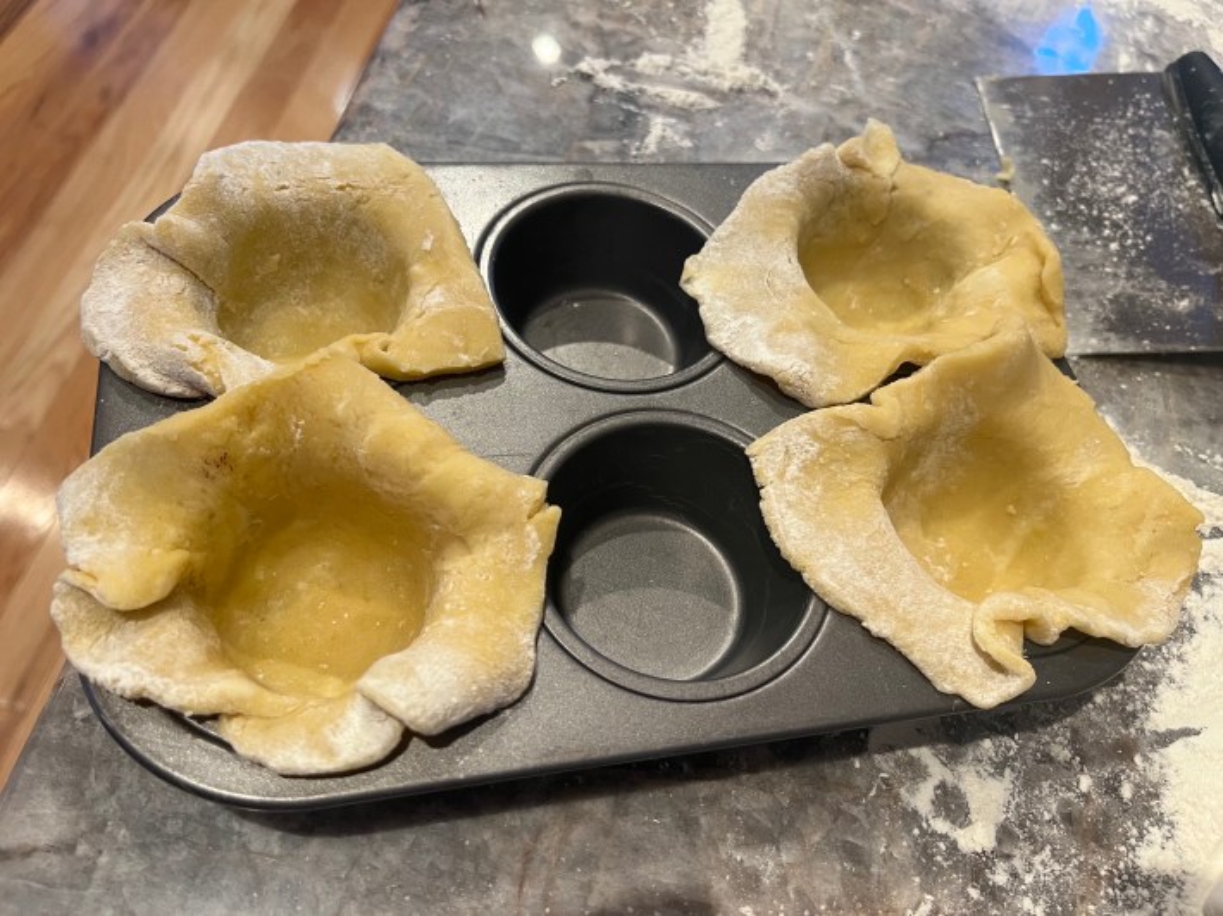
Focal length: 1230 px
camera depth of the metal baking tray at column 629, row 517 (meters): 0.337
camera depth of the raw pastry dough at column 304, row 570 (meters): 0.283
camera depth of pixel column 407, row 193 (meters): 0.309
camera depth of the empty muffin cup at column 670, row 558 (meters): 0.333
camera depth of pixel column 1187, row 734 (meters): 0.318
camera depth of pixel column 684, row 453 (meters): 0.317
